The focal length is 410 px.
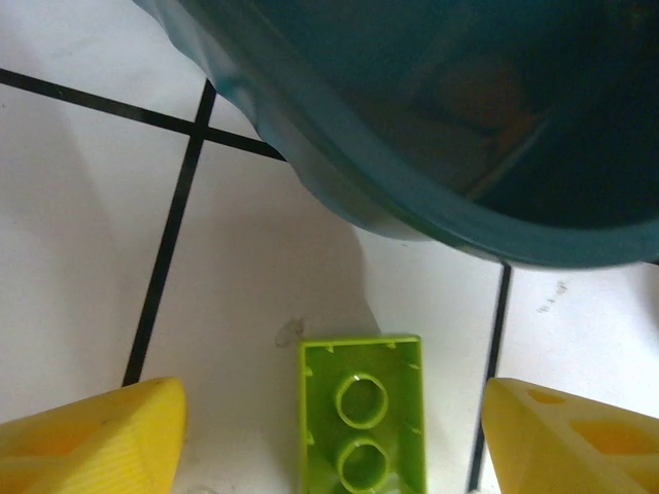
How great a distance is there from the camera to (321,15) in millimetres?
119

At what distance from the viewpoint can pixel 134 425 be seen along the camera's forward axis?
0.070m

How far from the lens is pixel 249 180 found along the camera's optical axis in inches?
4.47

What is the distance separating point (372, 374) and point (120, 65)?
0.109 metres

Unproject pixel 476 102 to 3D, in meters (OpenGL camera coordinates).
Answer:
(0.046, 0.046, -0.126)

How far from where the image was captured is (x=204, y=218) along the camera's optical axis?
110 millimetres

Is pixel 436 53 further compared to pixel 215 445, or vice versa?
pixel 436 53

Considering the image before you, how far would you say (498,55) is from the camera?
0.130 meters

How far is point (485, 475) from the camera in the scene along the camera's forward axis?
119mm

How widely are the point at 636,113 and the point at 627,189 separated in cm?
4.1

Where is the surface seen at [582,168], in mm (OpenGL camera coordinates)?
(62, 20, -98)

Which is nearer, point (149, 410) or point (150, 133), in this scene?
point (149, 410)

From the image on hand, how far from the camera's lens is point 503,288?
12.6cm

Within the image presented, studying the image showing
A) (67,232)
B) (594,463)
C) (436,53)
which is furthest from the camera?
(436,53)

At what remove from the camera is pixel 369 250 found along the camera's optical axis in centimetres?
11.8

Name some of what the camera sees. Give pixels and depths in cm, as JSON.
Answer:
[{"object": "table", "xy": [93, 237], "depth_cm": 10.4}, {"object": "teal tub", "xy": [432, 135], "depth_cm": 12.3}]

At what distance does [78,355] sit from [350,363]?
0.070 metres

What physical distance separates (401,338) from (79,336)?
0.083 meters
